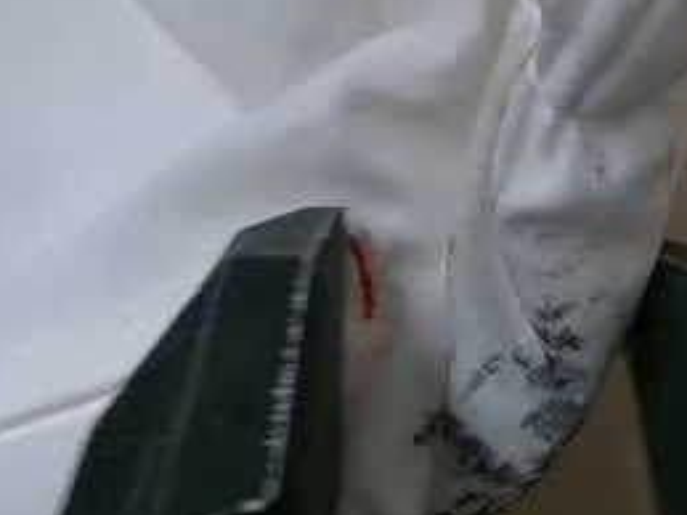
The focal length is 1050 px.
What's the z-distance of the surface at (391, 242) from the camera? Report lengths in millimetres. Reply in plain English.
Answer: About 98 mm from the camera.
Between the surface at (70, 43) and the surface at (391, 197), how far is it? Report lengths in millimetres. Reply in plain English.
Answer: It comes to 70 mm.
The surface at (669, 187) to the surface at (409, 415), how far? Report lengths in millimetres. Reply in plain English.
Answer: About 30 mm, straight-line.
